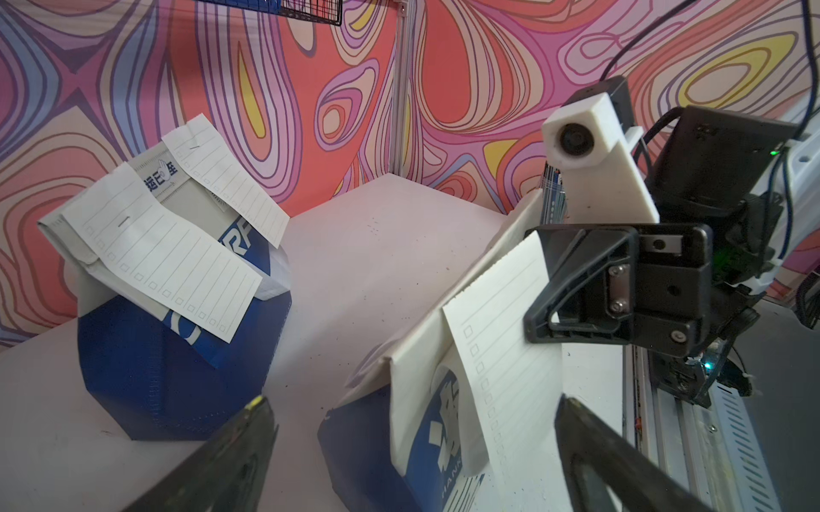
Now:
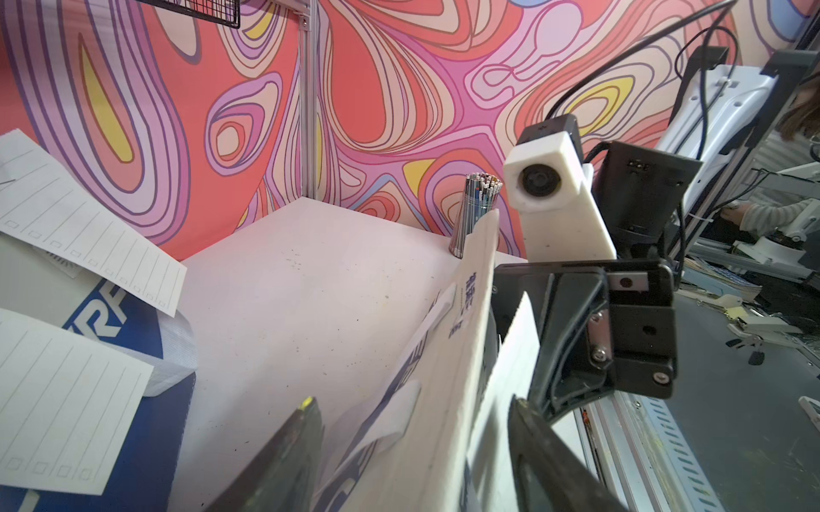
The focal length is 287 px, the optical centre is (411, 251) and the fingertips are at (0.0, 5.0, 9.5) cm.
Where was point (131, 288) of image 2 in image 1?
[254, 224]
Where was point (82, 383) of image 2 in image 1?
[223, 275]
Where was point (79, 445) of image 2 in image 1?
[220, 311]
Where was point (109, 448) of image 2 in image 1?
[234, 318]
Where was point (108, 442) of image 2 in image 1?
[234, 315]
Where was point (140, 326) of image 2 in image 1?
[258, 252]
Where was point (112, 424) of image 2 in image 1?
[237, 306]
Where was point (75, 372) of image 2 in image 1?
[221, 267]
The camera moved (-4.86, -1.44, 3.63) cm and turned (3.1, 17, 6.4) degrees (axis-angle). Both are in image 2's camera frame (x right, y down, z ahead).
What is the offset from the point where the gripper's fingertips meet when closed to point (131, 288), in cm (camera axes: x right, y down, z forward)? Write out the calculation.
Match in image 1: (254, 224)
Lens distortion: small, but non-square pixels can throw off triangulation
Estimated depth ≈ 21.4 cm
Right of the camera ≈ -21.0 cm
Down from the camera ≈ 2.6 cm
Offset = (right, down, depth) − fingertips = (-21.0, 2.6, 21.4) − (0.0, 5.0, 9.5) = (-21.0, -2.4, 11.9) cm
Is that point where the fingertips would close? no
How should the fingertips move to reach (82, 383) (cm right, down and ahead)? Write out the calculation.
Match in image 1: (223, 275)
Lens distortion: small, but non-square pixels can throw off triangulation
Estimated depth ≈ 16.4 cm
Right of the camera ≈ -18.9 cm
Down from the camera ≈ 7.1 cm
Offset = (right, down, depth) − fingertips = (-18.9, 7.1, 16.4) − (0.0, 5.0, 9.5) = (-18.9, 2.1, 6.9) cm
Is that point where the fingertips would close? no
